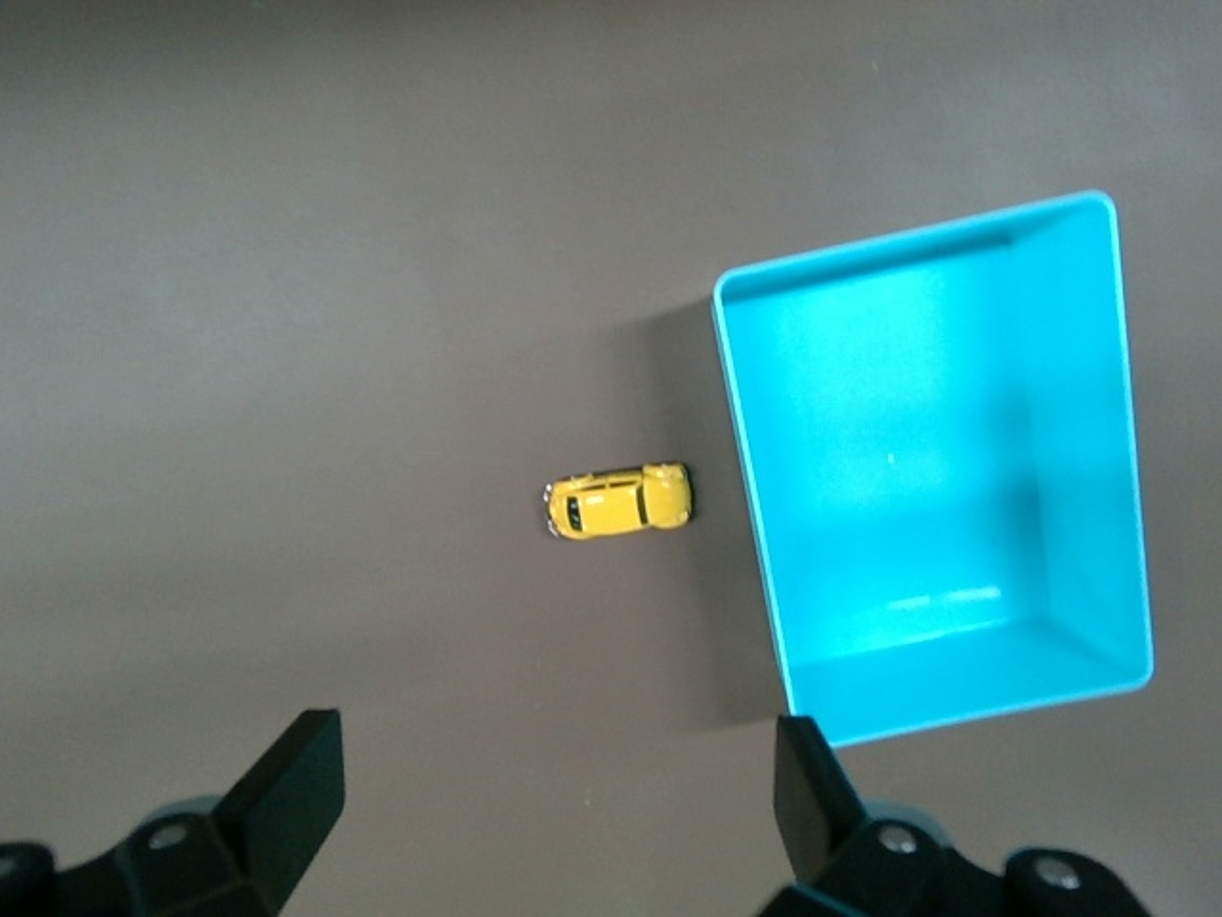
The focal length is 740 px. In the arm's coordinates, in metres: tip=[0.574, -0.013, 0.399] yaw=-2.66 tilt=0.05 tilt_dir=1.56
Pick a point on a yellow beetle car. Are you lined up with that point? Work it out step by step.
Yellow beetle car: pixel (615, 503)
Spot straight below the gripper: (607, 459)
Error right in the image ≈ 0.006 m
Error up in the image ≈ -0.027 m
Image right, in the arm's axes = (cos(yaw), sin(yaw)) = (cos(-2.66), sin(-2.66)) = (-0.886, -0.463)
Image up, in the arm's axes = (-sin(yaw), cos(yaw)) = (0.463, -0.886)
Move = error right * image right + error up * image up = 0.006 * (-0.886, -0.463) + (-0.027) * (0.463, -0.886) = (-0.018, 0.021) m
Target = tip + move = (0.574, -0.013) + (-0.018, 0.021) = (0.556, 0.008) m
Length of the move = sqrt((-0.018)^2 + 0.021^2) = 0.028 m
Lined up (within 0.02 m)? 0.028 >= 0.02, so no
